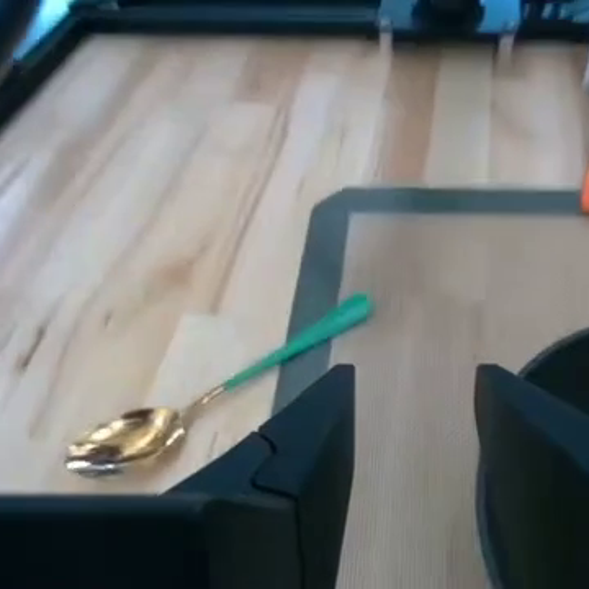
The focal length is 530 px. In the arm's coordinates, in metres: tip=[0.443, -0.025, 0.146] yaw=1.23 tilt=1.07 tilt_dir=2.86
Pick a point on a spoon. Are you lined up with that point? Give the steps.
Spoon: pixel (223, 388)
Where the gripper would land if lowered vertically: (430, 579)
Gap right in the picture ≈ -0.106 m
Gap up in the picture ≈ 0.094 m
Picture right, in the arm's axes = (cos(yaw), sin(yaw)) = (cos(1.23), sin(1.23)) = (0.334, 0.942)
Picture up, in the arm's axes = (-sin(yaw), cos(yaw)) = (-0.942, 0.334)
Move = gap right × picture right + gap up × picture up = -0.106 × (0.334, 0.942) + 0.094 × (-0.942, 0.334) = (-0.124, -0.068) m
New position = tip + move = (0.443, -0.025) + (-0.124, -0.068) = (0.319, -0.093) m
Distance to move = √((-0.124)² + (-0.068)²) = 0.141 m
Lined up (within 0.02 m)? 0.141 ≥ 0.02, so no
